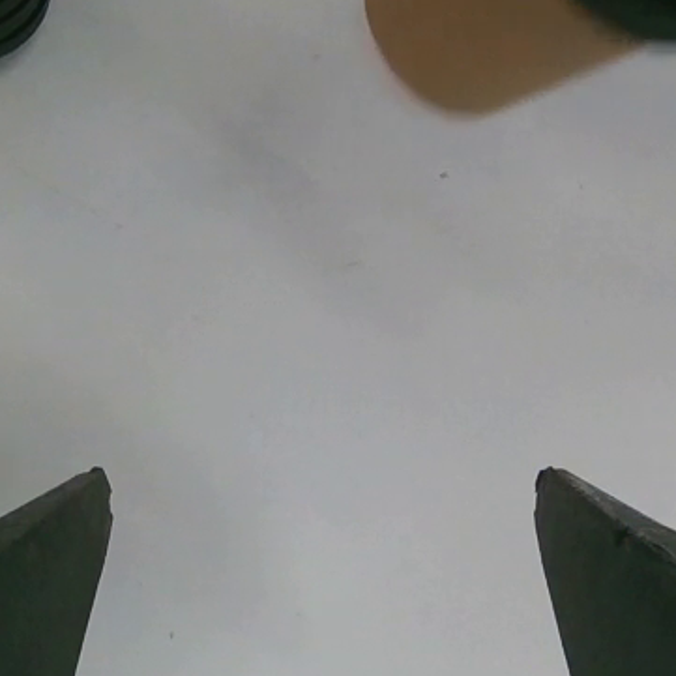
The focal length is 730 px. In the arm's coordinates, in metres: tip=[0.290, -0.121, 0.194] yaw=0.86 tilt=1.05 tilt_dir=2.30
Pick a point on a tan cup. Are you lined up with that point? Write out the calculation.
Tan cup: at (478, 29)
Spot straight below the gripper: (234, 505)
Gap right in the image ~ 0.043 m
Gap up in the image ~ 0.115 m
Image right, in the arm's axes = (cos(yaw), sin(yaw)) = (cos(0.86), sin(0.86)) = (0.652, 0.758)
Image up, in the arm's axes = (-sin(yaw), cos(yaw)) = (-0.758, 0.652)
Move = gap right * image right + gap up * image up = 0.043 * (0.652, 0.758) + 0.115 * (-0.758, 0.652) = (-0.059, 0.108) m
Target = tip + move = (0.290, -0.121) + (-0.059, 0.108) = (0.231, -0.013) m
Distance to move = sqrt((-0.059)**2 + 0.108**2) = 0.123 m
Lined up (within 0.02 m)? 0.123 >= 0.02, so no
